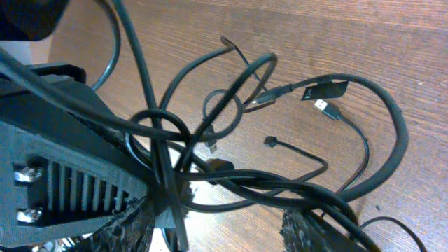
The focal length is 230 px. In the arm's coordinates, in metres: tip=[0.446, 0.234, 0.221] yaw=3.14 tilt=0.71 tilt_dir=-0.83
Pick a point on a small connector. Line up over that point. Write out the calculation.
Small connector: at (330, 110)
Where the gripper would land: (312, 164)
Error right in the picture ≈ 0.023 m
Error up in the picture ≈ 0.067 m
Picture right, in the arm's axes = (cos(yaw), sin(yaw)) = (cos(3.14), sin(3.14)) = (-1.000, 0.002)
Picture up, in the arm's axes = (-sin(yaw), cos(yaw)) = (-0.002, -1.000)
Move = error right · picture right + error up · picture up = 0.023 · (-1.000, 0.002) + 0.067 · (-0.002, -1.000) = (-0.023, -0.067) m
Goal = tip + move = (0.446, 0.234) + (-0.023, -0.067) = (0.423, 0.167) m
Length of the move = √((-0.023)² + (-0.067)²) = 0.071 m
Already lined up (within 0.02 m)? 0.071 ≥ 0.02, so no
